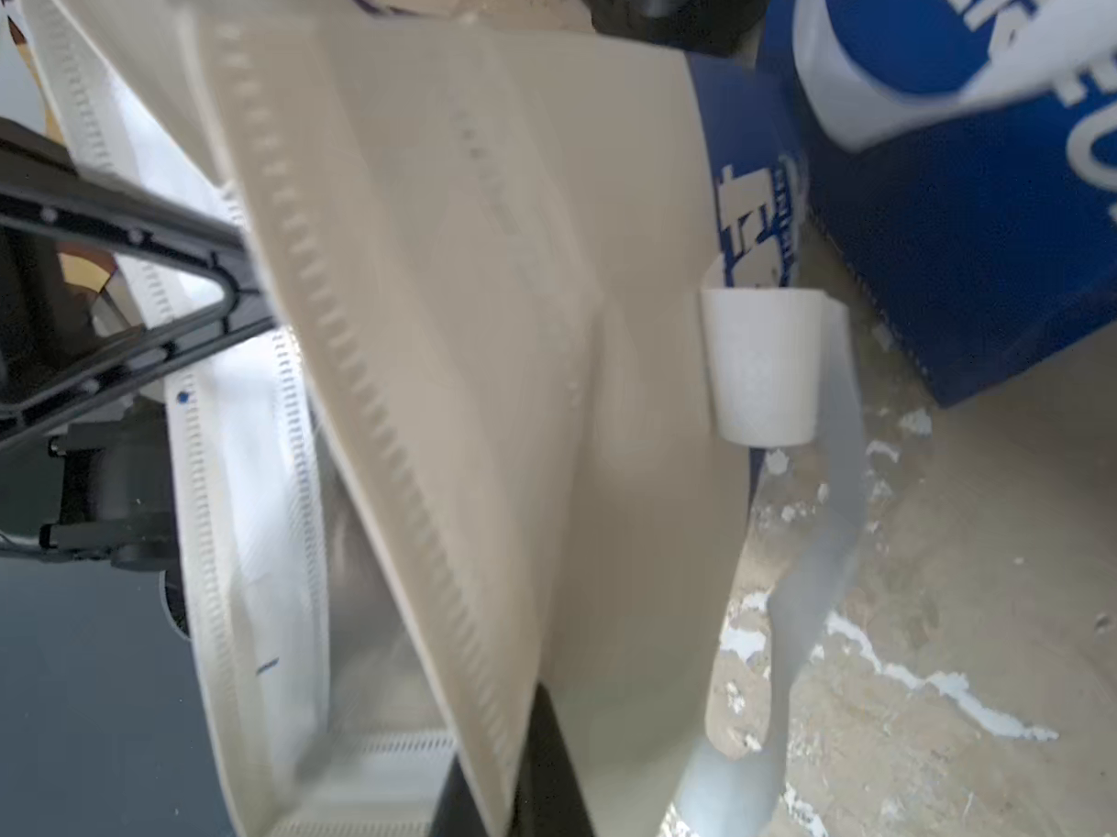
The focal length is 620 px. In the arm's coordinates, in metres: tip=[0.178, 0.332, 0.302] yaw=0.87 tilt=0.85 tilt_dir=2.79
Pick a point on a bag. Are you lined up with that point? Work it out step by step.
Bag: at (1078, 36)
Spot straight below the gripper: (692, 631)
Gap right in the picture ≈ 0.133 m
Gap up in the picture ≈ 0.150 m
Picture right, in the arm's axes = (cos(yaw), sin(yaw)) = (cos(0.87), sin(0.87)) = (0.645, 0.764)
Picture up, in the arm's axes = (-sin(yaw), cos(yaw)) = (-0.764, 0.645)
Move = gap right · picture right + gap up · picture up = 0.133 · (0.645, 0.764) + 0.150 · (-0.764, 0.645) = (-0.029, 0.198) m
Goal = tip + move = (0.178, 0.332) + (-0.029, 0.198) = (0.149, 0.530) m
Length of the move = √((-0.029)² + 0.198²) = 0.200 m
Lined up (within 0.02 m)? 0.200 ≥ 0.02, so no
